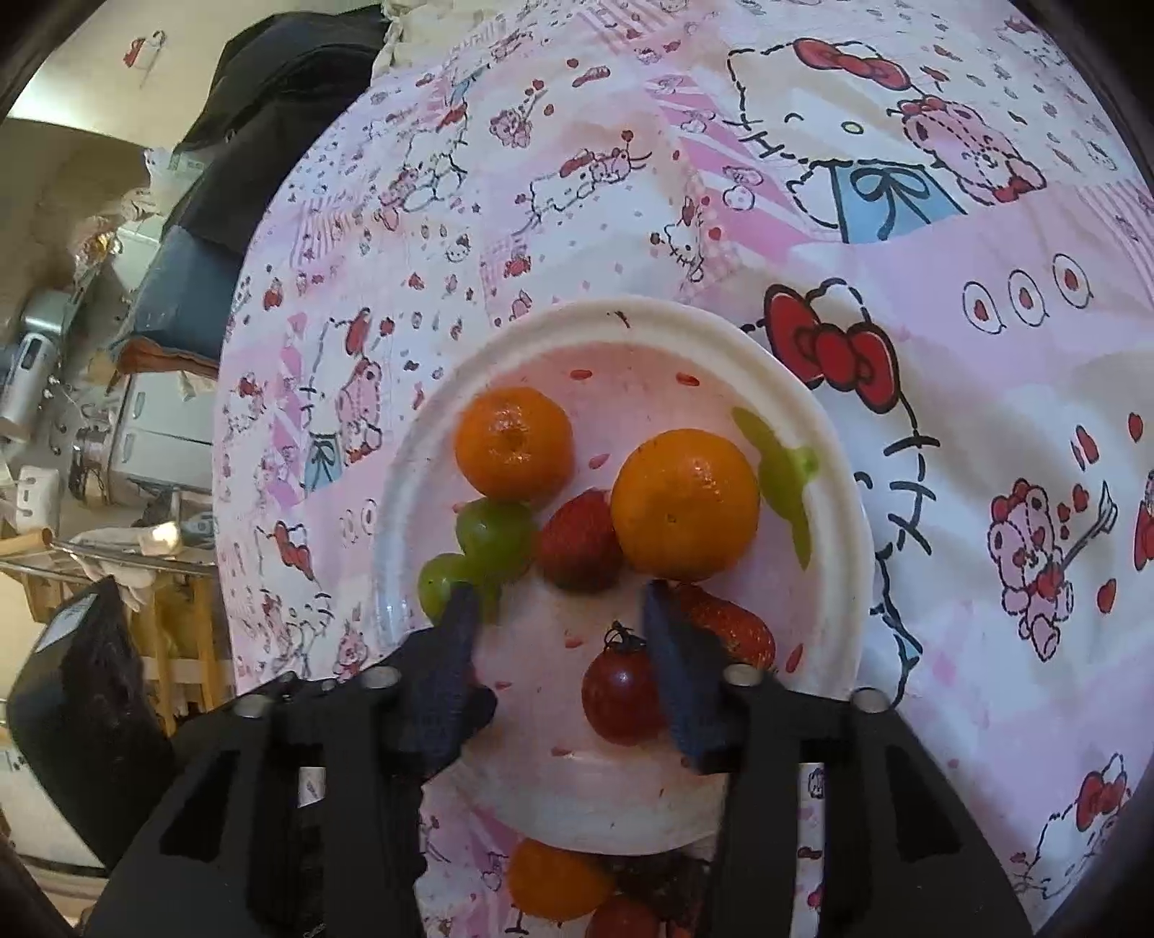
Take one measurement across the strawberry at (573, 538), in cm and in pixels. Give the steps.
Actual size ≈ 3.1 cm
Edge pixels: (565, 503), (588, 594)
Size in the image = √((588 - 565)² + (594 - 503)²) = 94 px
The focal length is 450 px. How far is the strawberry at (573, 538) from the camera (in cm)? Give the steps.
Depth = focal length · actual size / size in the image = 450 · 3.1 / 94 = 14.8 cm
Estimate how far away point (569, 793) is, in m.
0.13
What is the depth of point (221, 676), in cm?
116.2
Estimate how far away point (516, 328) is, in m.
0.17
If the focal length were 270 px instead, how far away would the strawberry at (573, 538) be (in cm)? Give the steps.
Depth = focal length · actual size / size in the image = 270 · 3.1 / 94 = 8.9 cm
